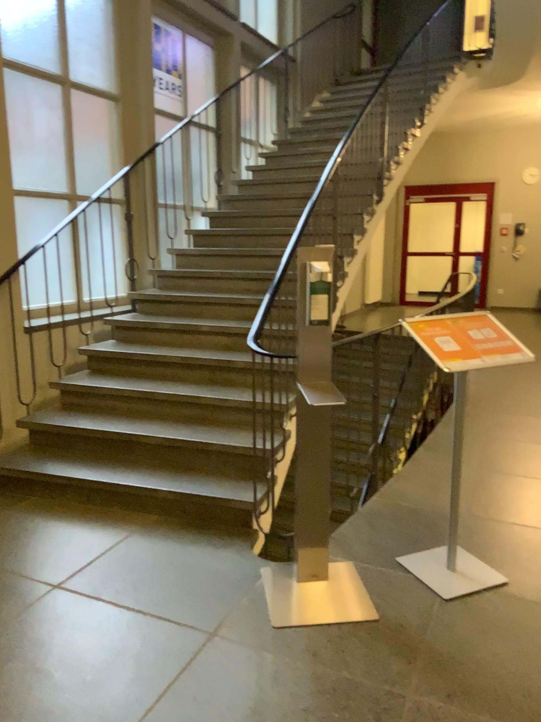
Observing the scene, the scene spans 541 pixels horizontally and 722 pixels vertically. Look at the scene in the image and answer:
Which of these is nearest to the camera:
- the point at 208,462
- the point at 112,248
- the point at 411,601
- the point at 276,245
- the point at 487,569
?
the point at 411,601

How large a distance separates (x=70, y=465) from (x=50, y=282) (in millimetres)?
1336

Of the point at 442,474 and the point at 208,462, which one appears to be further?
the point at 442,474

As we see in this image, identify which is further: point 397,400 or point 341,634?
point 397,400

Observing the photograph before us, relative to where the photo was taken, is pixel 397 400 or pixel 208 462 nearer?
pixel 208 462

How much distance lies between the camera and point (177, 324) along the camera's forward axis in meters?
4.29

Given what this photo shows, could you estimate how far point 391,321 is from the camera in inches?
134

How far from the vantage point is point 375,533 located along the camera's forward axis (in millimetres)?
2820

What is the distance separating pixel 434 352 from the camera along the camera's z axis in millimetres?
2193

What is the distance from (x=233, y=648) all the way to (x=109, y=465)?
1.50m

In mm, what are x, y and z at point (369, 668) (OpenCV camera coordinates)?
(324, 1024, 1929)

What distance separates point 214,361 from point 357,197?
5.99 ft

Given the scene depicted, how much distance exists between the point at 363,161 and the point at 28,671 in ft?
13.3

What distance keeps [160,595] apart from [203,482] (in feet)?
2.60

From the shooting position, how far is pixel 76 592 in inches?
91.8

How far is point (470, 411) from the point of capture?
15.3 feet

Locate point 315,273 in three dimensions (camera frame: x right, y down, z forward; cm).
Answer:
(17, -29, 219)

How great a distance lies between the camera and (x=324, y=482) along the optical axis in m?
2.36

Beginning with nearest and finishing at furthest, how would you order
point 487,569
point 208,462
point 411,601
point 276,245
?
point 411,601 < point 487,569 < point 208,462 < point 276,245

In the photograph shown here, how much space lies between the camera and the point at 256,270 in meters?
4.61

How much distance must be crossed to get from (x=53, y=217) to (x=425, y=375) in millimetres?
2694

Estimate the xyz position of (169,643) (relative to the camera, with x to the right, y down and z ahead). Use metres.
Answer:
(-0.34, 1.00, 2.04)

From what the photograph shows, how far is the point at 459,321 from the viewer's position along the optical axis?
8.34 ft
